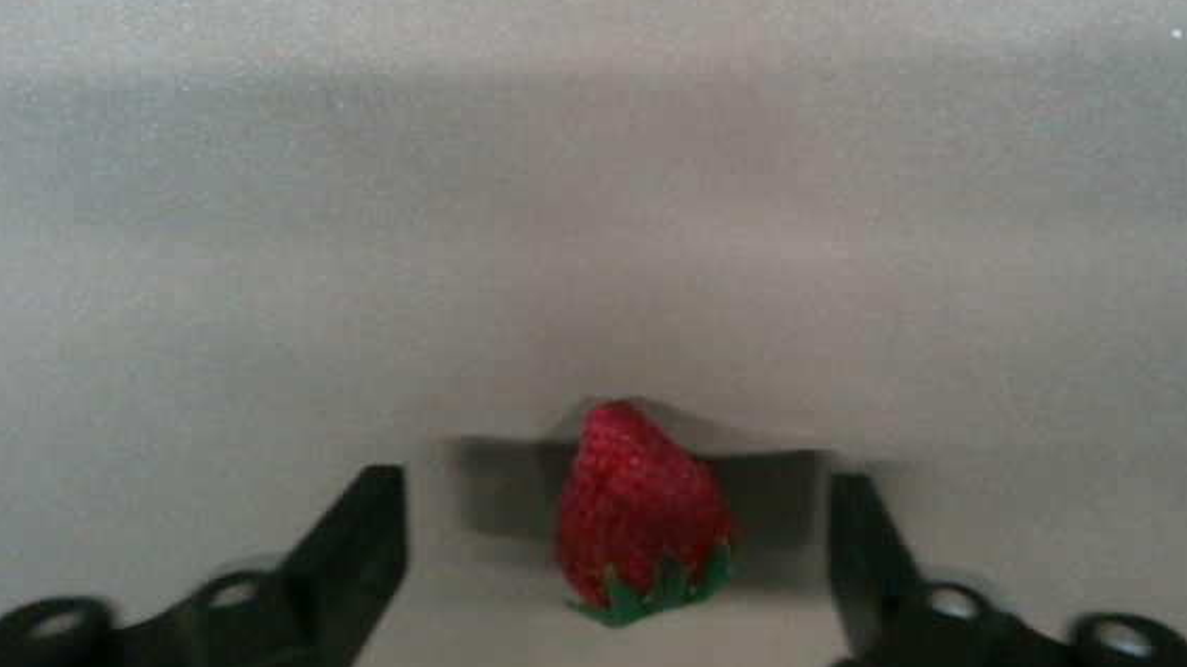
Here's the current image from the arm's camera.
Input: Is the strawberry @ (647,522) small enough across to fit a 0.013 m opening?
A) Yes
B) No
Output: B)
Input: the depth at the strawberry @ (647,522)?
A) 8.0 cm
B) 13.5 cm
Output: B)
